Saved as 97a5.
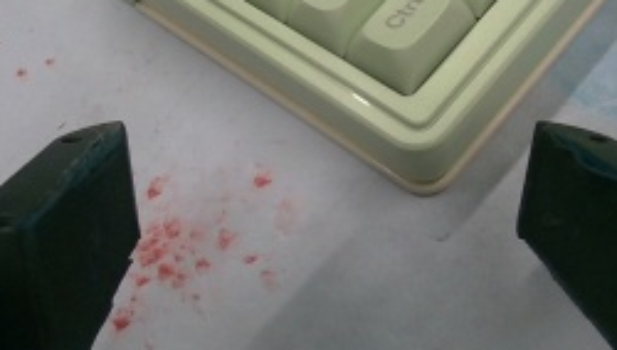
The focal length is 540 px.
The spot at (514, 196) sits 11.7 centimetres from the camera.
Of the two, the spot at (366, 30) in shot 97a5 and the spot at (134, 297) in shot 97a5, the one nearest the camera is the spot at (366, 30) in shot 97a5.
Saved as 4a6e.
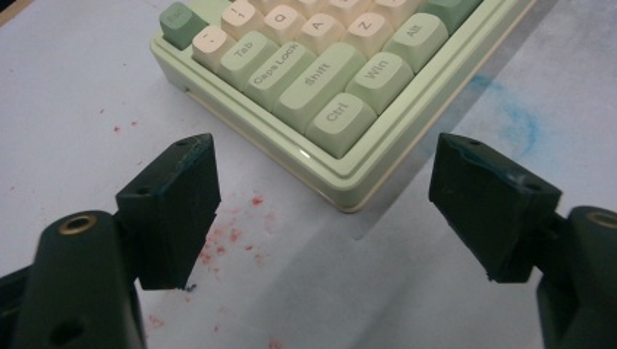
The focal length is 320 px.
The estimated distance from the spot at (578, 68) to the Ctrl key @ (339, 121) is 10.4 centimetres.
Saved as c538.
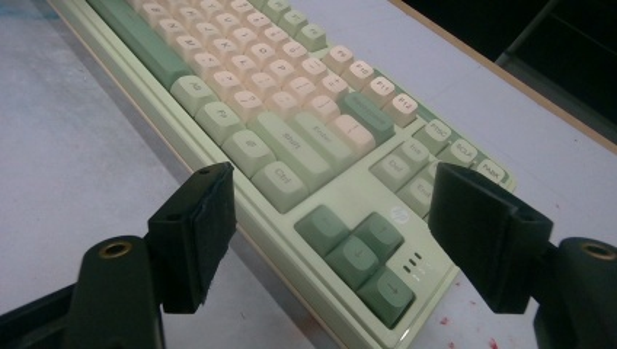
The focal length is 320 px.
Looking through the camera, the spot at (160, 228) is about 6.6 centimetres away.
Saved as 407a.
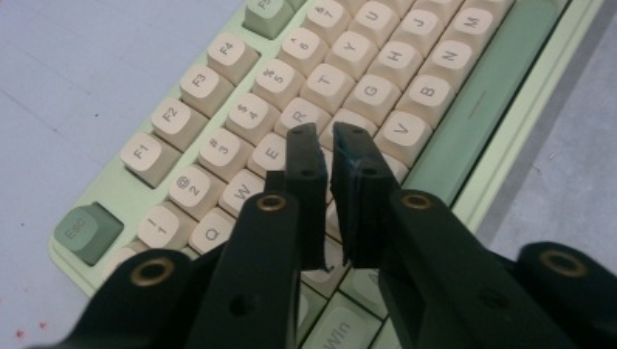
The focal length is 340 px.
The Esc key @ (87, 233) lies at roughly 12.7 centimetres from the camera.
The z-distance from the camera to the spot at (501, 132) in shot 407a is 12.6 centimetres.
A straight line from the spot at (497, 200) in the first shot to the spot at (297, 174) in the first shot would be 4.8 centimetres long.
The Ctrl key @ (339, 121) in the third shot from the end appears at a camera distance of 11.3 centimetres.
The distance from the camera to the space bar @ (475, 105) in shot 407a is 12.4 centimetres.
